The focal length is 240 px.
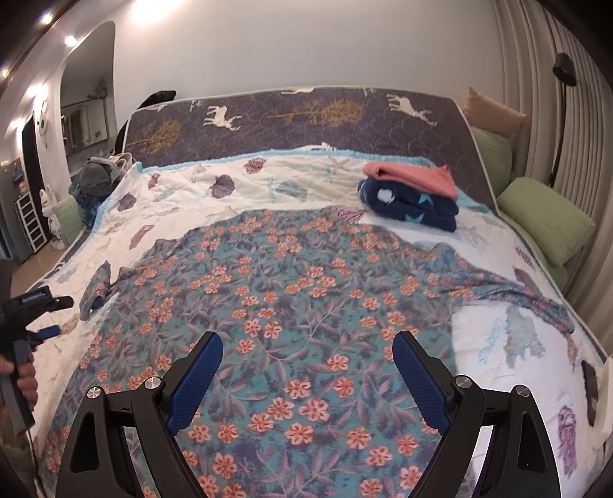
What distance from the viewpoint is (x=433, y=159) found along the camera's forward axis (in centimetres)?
83.3

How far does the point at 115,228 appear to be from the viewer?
69.2 cm

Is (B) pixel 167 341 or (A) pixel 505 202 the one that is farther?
(A) pixel 505 202

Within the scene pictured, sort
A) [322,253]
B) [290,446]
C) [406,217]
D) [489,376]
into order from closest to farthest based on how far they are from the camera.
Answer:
[290,446], [489,376], [322,253], [406,217]

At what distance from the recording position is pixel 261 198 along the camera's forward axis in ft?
2.333

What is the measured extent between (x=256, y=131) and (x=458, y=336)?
3.577 feet

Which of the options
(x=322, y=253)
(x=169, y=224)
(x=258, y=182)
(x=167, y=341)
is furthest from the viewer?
(x=258, y=182)

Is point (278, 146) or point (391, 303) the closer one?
point (391, 303)

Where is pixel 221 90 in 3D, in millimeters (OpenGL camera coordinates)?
(-507, 1033, -999)

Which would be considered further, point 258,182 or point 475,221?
point 258,182

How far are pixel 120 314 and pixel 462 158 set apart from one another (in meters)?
1.257

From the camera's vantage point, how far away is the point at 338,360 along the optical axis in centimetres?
19.6

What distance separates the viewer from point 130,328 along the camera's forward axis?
0.737 ft

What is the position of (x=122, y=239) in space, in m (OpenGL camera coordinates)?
(-0.604, 0.097, -0.582)

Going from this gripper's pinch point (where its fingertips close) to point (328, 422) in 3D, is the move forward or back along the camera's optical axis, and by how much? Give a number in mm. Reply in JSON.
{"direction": "forward", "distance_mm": 25}

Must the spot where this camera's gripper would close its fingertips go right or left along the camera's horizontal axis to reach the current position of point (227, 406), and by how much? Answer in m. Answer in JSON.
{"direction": "left", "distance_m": 0.068}

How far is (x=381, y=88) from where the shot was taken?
0.934 m

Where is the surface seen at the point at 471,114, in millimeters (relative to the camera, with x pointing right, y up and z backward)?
(868, 828, -832)

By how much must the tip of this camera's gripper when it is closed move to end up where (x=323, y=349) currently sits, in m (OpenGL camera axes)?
(0.012, -0.037, -0.078)

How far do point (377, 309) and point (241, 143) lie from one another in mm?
986

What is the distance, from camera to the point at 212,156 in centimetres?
91.9

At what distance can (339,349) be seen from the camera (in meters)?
0.206

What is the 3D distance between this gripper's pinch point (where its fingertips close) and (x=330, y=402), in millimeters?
80

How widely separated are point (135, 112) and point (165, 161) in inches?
19.81

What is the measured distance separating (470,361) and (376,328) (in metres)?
0.108

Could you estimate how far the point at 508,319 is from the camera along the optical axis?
225mm

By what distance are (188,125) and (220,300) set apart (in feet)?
3.882
